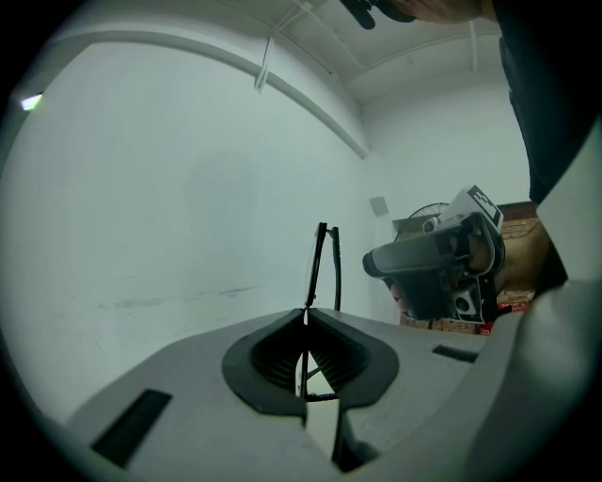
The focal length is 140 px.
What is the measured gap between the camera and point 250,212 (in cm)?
48.8

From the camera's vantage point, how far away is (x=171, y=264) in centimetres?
30.6

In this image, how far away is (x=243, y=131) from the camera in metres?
0.47

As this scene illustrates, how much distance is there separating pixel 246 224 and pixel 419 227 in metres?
1.65

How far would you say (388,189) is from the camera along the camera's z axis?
134.4 cm

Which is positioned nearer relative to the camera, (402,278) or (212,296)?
(402,278)

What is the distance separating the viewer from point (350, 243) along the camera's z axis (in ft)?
3.15

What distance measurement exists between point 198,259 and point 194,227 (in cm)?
9.5

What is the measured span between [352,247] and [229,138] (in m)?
0.94

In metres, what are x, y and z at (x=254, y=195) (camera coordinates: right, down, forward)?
(-0.179, -0.167, 0.503)

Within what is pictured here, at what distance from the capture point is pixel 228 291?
408 mm

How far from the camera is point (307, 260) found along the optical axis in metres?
0.66

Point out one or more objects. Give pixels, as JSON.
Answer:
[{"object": "glasses", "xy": [318, 256]}]

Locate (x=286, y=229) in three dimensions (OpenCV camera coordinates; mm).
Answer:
(-67, -45, 594)

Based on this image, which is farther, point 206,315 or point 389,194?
point 389,194

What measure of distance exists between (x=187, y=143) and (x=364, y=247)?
1.25 meters

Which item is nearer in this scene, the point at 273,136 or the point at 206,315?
the point at 206,315

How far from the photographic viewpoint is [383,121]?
1.35 meters
